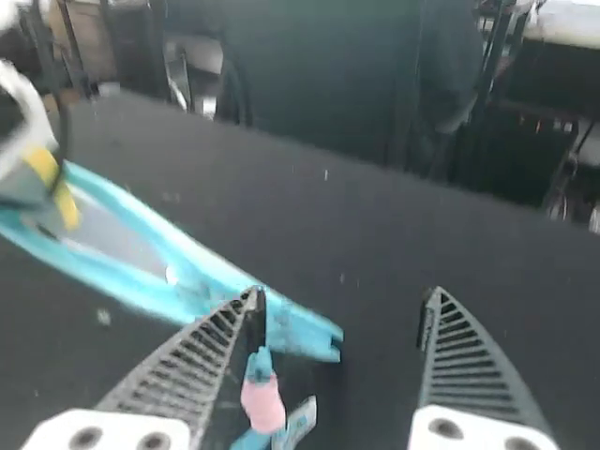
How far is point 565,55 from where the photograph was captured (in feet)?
4.656

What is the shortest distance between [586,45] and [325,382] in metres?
1.502

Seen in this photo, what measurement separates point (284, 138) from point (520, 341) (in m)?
0.669

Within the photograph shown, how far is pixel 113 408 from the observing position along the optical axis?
81 mm

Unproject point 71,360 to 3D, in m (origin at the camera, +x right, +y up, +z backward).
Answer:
(-0.165, -0.104, -0.317)

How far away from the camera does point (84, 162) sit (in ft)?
1.755

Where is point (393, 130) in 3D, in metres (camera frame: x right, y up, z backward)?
(0.185, 0.168, -0.799)

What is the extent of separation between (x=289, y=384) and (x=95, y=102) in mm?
574

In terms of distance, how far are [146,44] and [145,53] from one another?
0.046m

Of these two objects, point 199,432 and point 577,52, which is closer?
point 199,432

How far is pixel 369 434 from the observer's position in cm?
27.7

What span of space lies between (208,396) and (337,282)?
0.983 feet

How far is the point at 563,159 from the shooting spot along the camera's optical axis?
1.566 m

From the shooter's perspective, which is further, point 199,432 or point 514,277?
point 514,277

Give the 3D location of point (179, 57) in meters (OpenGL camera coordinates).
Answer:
(-0.639, 0.901, -2.368)

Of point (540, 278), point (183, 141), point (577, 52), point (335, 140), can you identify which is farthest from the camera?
point (577, 52)

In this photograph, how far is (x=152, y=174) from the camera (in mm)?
514

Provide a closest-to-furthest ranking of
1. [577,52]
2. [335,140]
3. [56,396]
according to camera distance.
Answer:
[56,396] → [335,140] → [577,52]

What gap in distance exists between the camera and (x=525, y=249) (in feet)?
1.361

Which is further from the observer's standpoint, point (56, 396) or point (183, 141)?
point (183, 141)

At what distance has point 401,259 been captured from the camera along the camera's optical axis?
0.404 meters

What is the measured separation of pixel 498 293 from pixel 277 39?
1.984 feet

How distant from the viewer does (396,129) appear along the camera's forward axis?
0.790m
